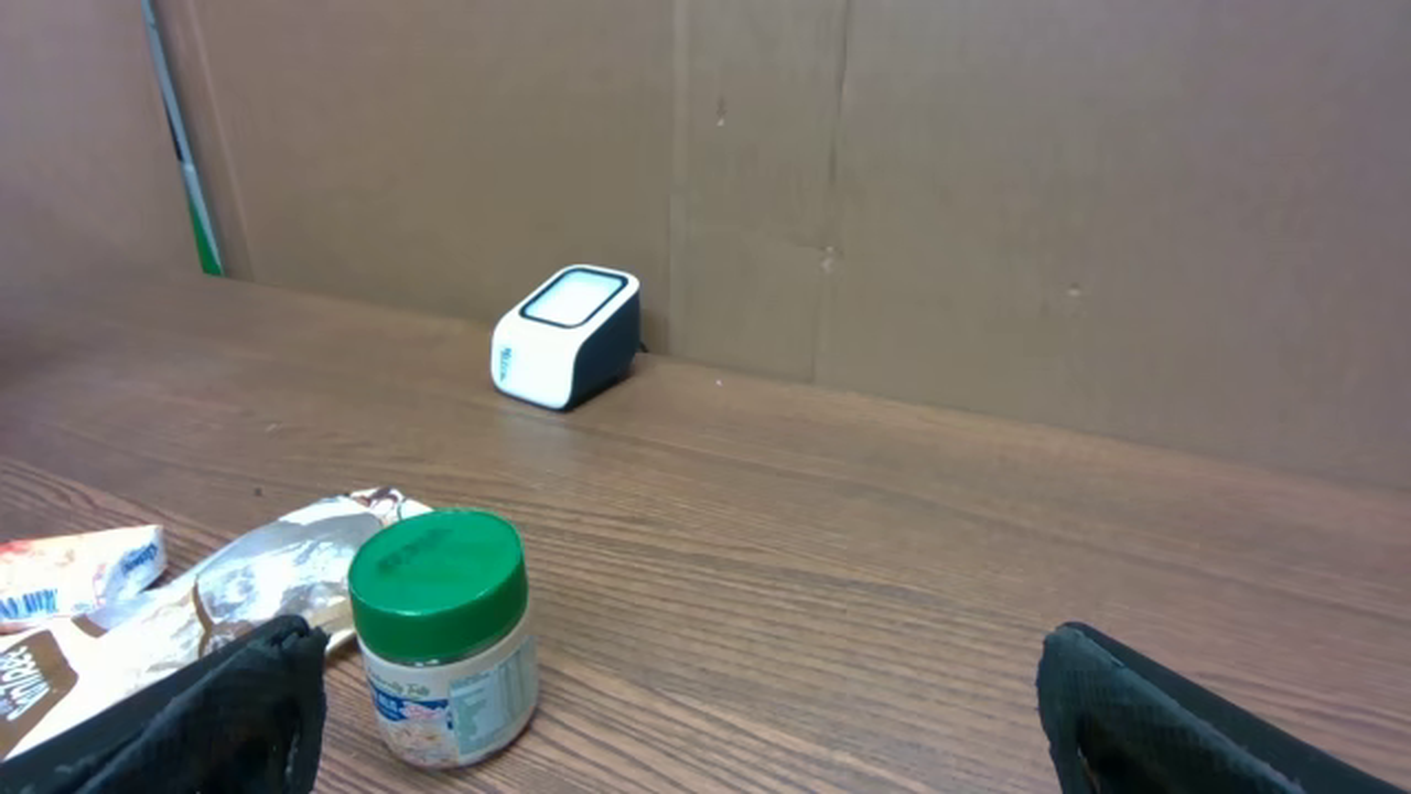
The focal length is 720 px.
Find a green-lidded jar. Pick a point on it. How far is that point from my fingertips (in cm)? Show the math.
Where the fingertips would meet: pixel (697, 656), depth: about 9.5 cm
Green-lidded jar: pixel (437, 581), depth: about 26.6 cm
Forward = object depth - fingertip depth = 26.6 - 9.5 = 17.1 cm
Right of the fingertips: about -9.7 cm
Down from the fingertips: about 3.5 cm
Total distance = sqrt(forward^2 + right^2 + down^2) = sqrt(17.1^2 + (-9.7)^2 + 3.5^2) = 20.0 cm
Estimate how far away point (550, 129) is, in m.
0.676
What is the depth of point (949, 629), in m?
0.366
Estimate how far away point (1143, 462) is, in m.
0.530
